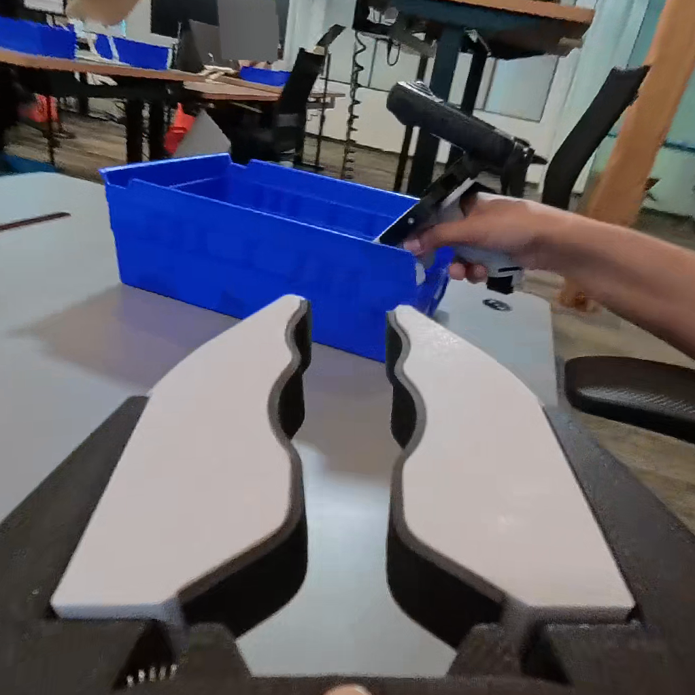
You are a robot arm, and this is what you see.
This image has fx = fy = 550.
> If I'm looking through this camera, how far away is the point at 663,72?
Approx. 95.5 inches
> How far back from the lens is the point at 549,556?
Approx. 2.7 inches
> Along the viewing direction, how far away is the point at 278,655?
Approx. 8.7 inches
